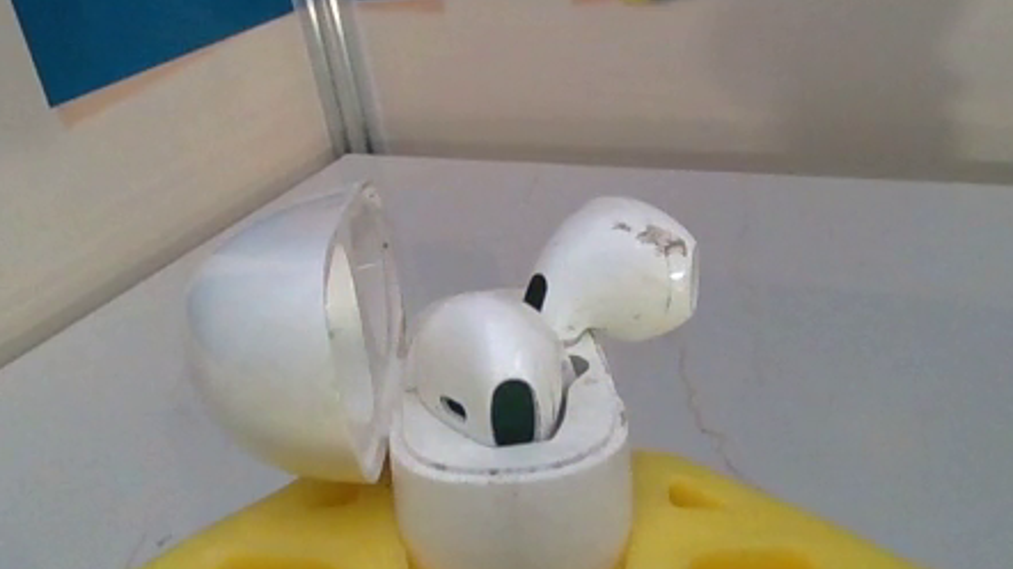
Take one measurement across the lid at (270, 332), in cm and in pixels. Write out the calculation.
Actual size ≈ 1.9 cm
Endpoints: (193, 332), (402, 332)
Size in pixels = 402 - 193 = 209 px
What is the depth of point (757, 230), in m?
0.55
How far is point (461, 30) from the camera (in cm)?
76.9
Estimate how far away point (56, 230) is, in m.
0.61
